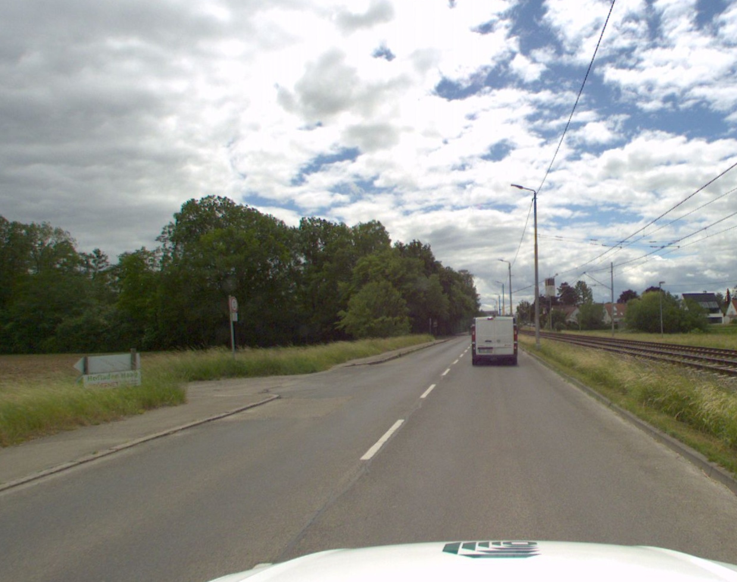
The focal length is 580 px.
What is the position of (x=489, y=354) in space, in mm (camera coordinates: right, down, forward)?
(4708, 2420, 21665)

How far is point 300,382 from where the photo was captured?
65.2 ft

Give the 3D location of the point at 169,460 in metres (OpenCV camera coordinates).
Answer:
(-2.43, 2.14, 7.89)

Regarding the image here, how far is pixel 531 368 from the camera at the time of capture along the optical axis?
19857mm

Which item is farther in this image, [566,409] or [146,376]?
[146,376]

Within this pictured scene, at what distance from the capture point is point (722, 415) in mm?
5346

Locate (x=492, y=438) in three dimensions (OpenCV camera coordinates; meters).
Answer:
(1.70, 1.99, 7.60)

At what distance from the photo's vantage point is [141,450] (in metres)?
8.65

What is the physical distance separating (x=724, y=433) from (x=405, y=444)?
4.05 m

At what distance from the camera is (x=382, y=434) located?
8.40m

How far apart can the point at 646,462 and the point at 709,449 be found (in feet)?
2.48

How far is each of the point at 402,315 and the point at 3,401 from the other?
70.1m

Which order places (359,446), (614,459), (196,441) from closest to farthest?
(614,459)
(359,446)
(196,441)

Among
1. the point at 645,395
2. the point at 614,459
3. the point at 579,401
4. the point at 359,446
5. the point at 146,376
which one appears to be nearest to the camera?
the point at 614,459

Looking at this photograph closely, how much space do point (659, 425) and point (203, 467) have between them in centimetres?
593

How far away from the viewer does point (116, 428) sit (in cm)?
1079

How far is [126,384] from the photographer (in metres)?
13.6

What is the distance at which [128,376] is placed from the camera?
13974 millimetres

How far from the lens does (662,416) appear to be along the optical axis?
7976 mm

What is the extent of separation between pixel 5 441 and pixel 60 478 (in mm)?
2848

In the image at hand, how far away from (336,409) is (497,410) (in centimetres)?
321

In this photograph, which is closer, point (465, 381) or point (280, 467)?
point (280, 467)

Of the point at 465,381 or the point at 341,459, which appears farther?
the point at 465,381
